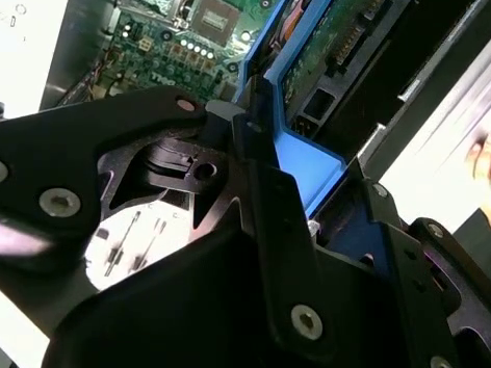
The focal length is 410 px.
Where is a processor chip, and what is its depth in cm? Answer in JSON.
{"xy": [216, 17], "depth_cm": 40.9}
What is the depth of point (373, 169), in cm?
32.2
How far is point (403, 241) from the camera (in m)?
0.102
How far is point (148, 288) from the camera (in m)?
0.066
